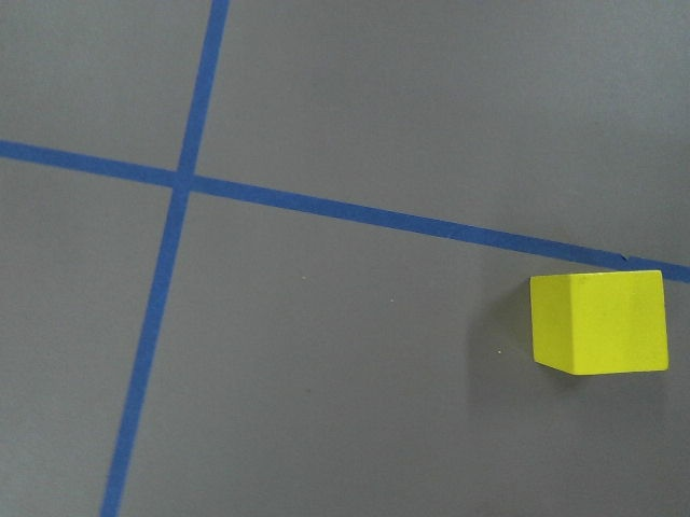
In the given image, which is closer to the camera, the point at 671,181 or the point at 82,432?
the point at 82,432

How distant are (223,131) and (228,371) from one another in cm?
14.1

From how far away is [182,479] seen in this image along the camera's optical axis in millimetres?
287

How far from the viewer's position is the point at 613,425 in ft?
0.983

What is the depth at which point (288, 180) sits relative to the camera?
0.974ft

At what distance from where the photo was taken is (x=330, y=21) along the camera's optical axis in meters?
0.302

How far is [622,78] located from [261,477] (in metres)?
0.325

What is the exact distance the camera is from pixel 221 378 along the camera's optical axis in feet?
0.953

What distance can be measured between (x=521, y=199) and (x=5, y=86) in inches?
12.29

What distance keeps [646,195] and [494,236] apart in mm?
98

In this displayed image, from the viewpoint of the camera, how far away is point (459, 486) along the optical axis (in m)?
0.294

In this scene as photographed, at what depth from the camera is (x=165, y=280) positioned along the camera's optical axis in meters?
0.291

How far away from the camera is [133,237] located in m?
0.291

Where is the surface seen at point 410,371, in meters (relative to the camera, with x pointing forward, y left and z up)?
(0.295, -0.039, -0.065)

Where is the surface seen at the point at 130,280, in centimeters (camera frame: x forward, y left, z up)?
(29.0, 12.4, -1.2)

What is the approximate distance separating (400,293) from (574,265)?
0.351 feet

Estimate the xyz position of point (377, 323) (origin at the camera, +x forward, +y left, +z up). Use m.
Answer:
(0.296, -0.019, -0.037)

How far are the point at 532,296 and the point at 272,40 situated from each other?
21.9 cm

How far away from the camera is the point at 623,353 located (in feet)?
0.825
